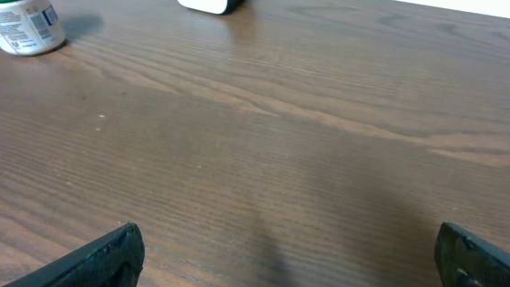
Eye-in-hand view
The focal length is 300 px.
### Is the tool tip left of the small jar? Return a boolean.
False

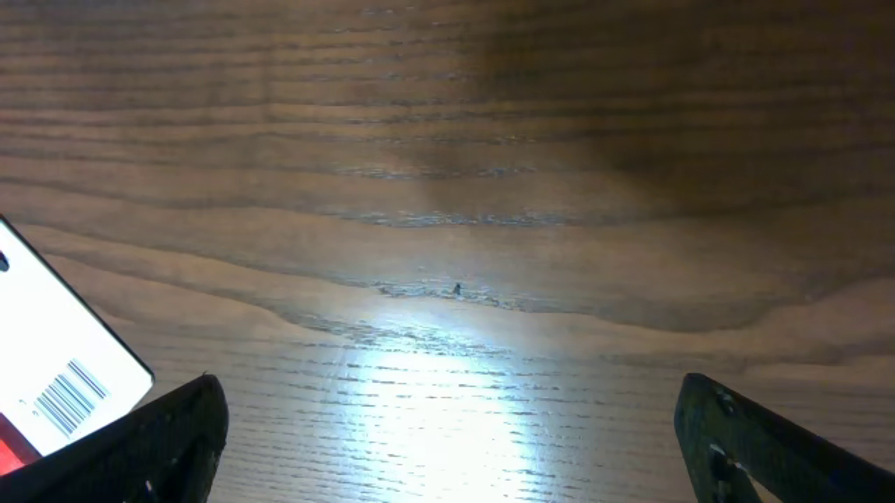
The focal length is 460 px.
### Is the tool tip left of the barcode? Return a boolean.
False

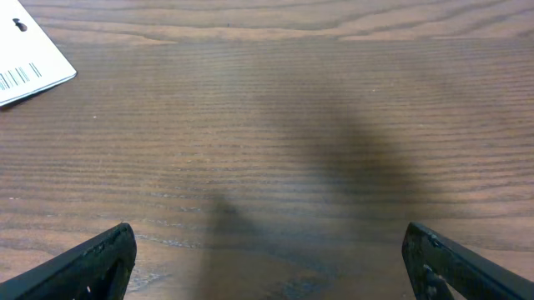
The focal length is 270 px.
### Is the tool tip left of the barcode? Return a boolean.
False

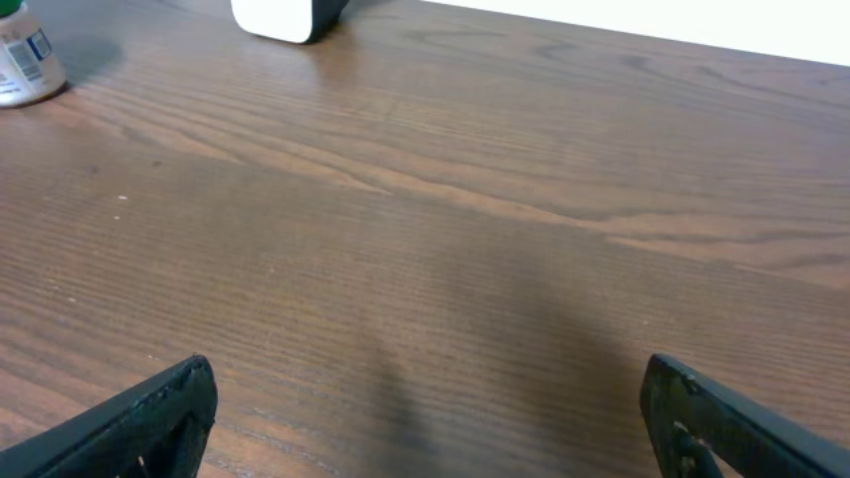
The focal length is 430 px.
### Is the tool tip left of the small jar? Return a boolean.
False

